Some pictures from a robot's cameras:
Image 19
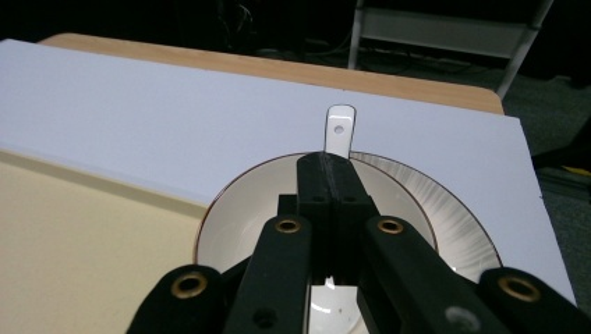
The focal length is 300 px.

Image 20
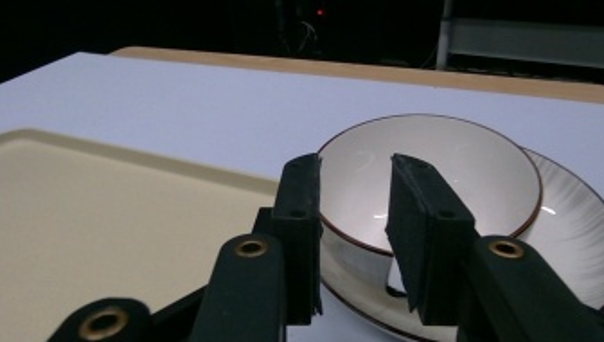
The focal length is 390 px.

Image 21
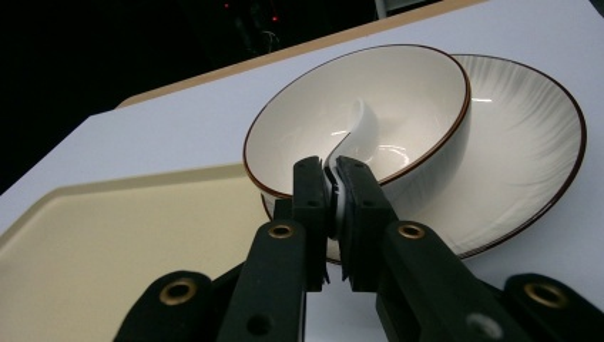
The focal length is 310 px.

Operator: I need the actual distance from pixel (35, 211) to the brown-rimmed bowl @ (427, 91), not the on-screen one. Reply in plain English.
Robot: The 3D distance between pixel (35, 211) and the brown-rimmed bowl @ (427, 91) comes to 472 mm.
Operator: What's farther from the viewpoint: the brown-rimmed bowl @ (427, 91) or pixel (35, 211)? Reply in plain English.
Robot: In this photo, of the brown-rimmed bowl @ (427, 91) and pixel (35, 211), the more distant one is pixel (35, 211).
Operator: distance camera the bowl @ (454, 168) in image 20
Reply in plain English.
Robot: The camera sees the bowl @ (454, 168) in image 20 at a depth of 229 mm.
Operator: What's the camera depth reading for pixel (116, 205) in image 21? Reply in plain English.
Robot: The range from the camera to pixel (116, 205) in image 21 is 327 mm.
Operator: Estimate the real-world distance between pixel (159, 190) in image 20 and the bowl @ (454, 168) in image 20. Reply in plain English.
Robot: Measured in 3D, the distance from pixel (159, 190) in image 20 to the bowl @ (454, 168) in image 20 is 232 mm.
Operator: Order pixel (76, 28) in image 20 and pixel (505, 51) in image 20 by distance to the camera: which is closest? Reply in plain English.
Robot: Pixel (76, 28) in image 20 and pixel (505, 51) in image 20 differ in depth, and the closer of them is pixel (76, 28) in image 20.
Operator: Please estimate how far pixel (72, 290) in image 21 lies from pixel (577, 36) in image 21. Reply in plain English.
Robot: The distance from pixel (72, 290) in image 21 to pixel (577, 36) in image 21 is 456 mm.
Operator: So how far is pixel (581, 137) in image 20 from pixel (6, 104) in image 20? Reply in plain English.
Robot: Measured in 3D, the distance from pixel (581, 137) in image 20 to pixel (6, 104) in image 20 is 652 mm.
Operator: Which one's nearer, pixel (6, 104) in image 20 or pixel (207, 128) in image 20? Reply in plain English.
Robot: Pixel (6, 104) in image 20 and pixel (207, 128) in image 20 differ in depth, and the closer of them is pixel (207, 128) in image 20.
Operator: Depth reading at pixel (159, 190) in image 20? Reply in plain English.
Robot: Pixel (159, 190) in image 20 has a depth from the camera of 329 mm.
